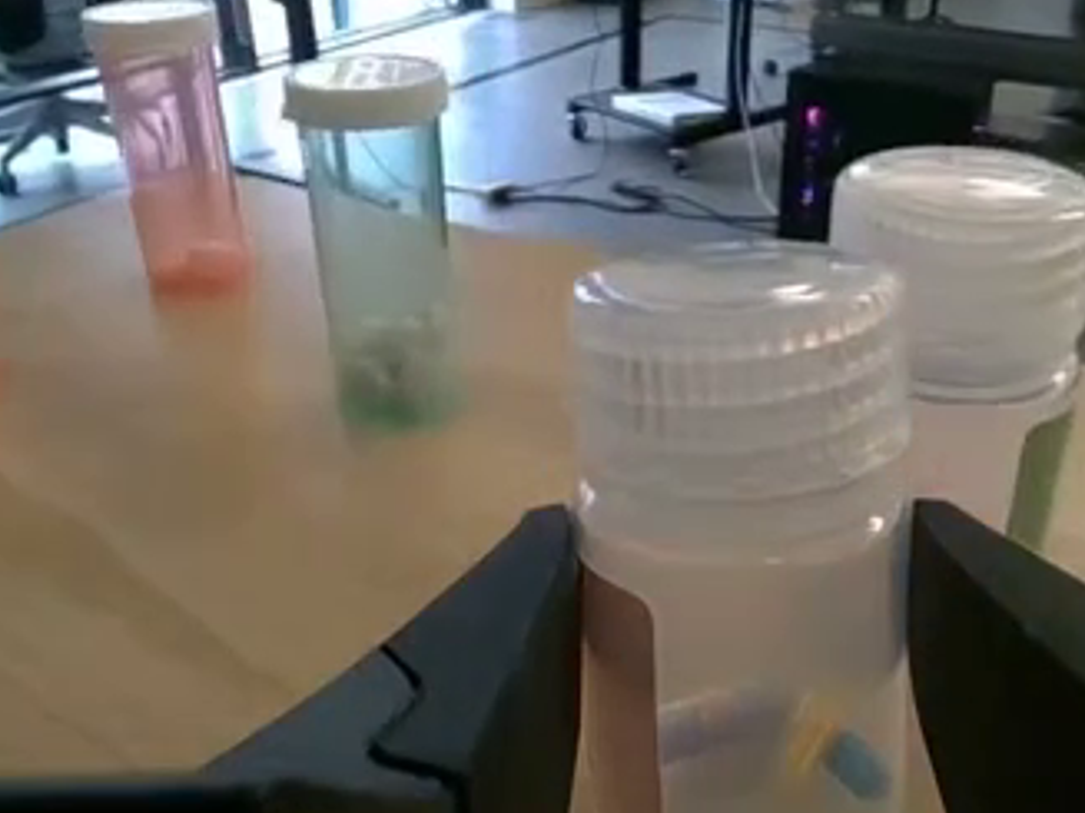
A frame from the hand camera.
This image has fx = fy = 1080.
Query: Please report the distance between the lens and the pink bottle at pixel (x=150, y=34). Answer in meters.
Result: 0.217 m
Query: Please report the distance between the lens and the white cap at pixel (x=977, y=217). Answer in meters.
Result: 0.126 m
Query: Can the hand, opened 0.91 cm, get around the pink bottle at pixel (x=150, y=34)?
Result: No
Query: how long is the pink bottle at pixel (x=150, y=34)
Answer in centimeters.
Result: 6.3 cm
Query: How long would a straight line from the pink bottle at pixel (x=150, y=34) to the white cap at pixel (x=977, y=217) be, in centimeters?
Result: 17.4 cm
